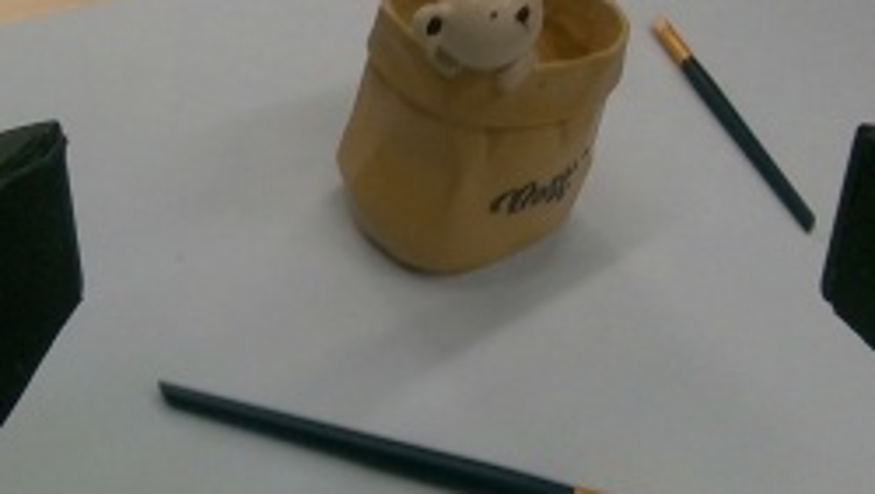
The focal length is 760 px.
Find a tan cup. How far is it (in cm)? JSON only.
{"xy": [481, 124], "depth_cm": 21.0}
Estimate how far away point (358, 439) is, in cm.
19.5
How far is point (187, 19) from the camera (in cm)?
36.5
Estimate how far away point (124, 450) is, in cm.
19.3
